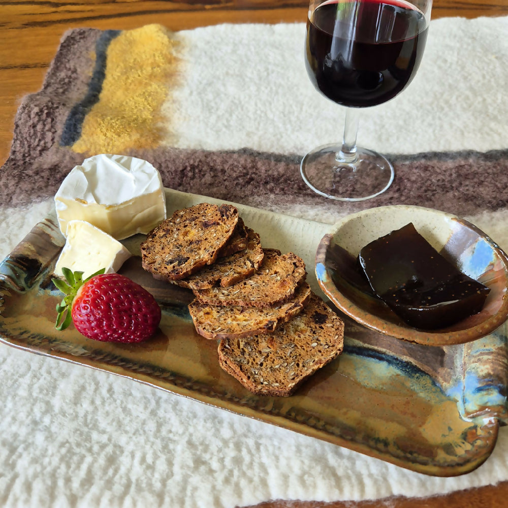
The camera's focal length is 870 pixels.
How far are the spot at column 203, row 270 and the dark jelly block at column 420, row 281 from each other?
(A) 19.5 centimetres
(B) 10.0 centimetres
(C) 5.1 centimetres
=> (B) 10.0 centimetres
Distance between the strawberry at column 106, row 307 and the sliced cheese piece at column 113, row 195 please
(A) 12.1 centimetres
(B) 7.8 centimetres
=> (B) 7.8 centimetres
Which sits further from the lens, the strawberry or the sliced cheese piece at column 113, row 195?
(A) the sliced cheese piece
(B) the strawberry
=> (A) the sliced cheese piece
What's the z-distance of the toasted bread slice at column 285, row 351 from the camera?
(A) 20.7 centimetres
(B) 37.0 centimetres
=> (B) 37.0 centimetres
depth from camera for the dark jelly block
(A) 37.3 centimetres
(B) 18.9 centimetres
(C) 73.4 centimetres
(D) 9.6 centimetres
=> (A) 37.3 centimetres
How far away does the spot at column 203, row 270 sit from the point where this was shot?
(A) 21.4 centimetres
(B) 40.4 centimetres
(C) 76.4 centimetres
=> (B) 40.4 centimetres
Say the depth of the spot at column 335, row 377.
(A) 16.7 centimetres
(B) 24.6 centimetres
(C) 11.3 centimetres
(D) 36.4 centimetres
=> (D) 36.4 centimetres
Tell me how far into the scene the spot at column 369, row 218 sits, measured from the camera.
(A) 39.9 centimetres
(B) 26.5 centimetres
=> (A) 39.9 centimetres
